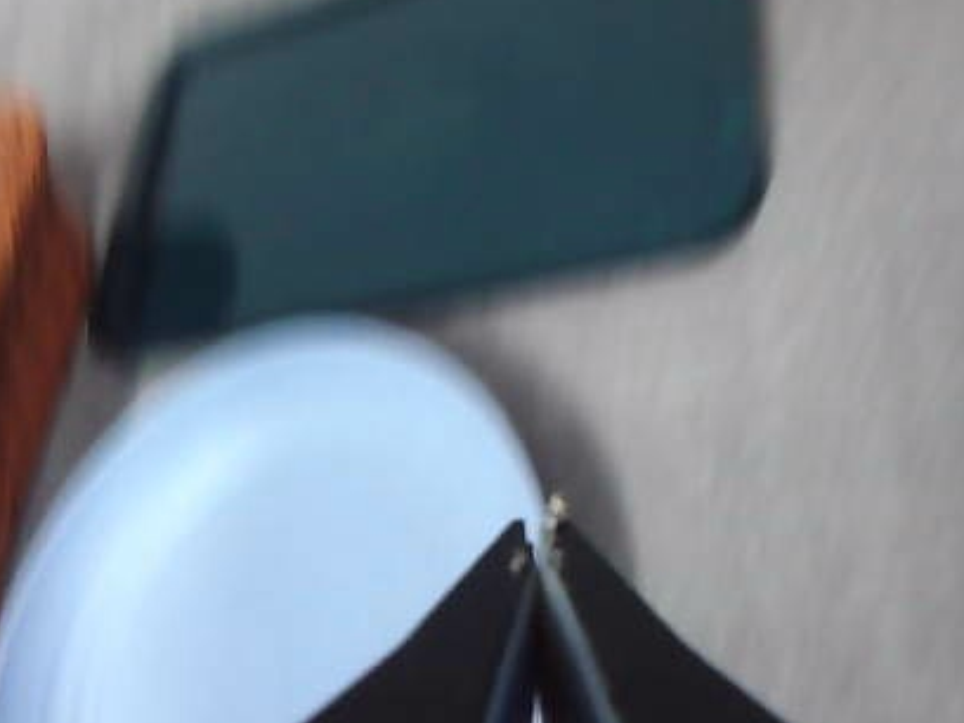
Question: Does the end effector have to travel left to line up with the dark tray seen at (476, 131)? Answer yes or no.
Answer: Yes.

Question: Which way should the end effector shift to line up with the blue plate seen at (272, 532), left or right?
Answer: Left.

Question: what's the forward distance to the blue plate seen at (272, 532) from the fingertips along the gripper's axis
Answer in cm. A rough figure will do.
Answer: Approximately 19 centimeters.

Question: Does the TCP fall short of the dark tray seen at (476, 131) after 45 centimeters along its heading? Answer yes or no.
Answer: No.

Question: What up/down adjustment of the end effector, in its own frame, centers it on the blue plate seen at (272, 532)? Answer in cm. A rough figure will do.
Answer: Down by 11 centimeters.

